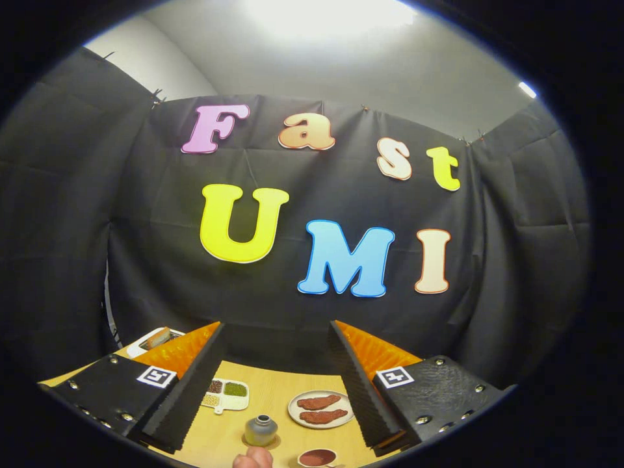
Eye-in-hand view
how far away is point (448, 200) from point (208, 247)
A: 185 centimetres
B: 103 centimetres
B
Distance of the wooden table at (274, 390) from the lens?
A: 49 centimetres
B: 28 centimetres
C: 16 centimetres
A
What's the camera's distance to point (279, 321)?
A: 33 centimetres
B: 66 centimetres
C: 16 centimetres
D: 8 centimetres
B
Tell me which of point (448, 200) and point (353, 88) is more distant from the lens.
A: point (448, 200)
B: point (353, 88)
B
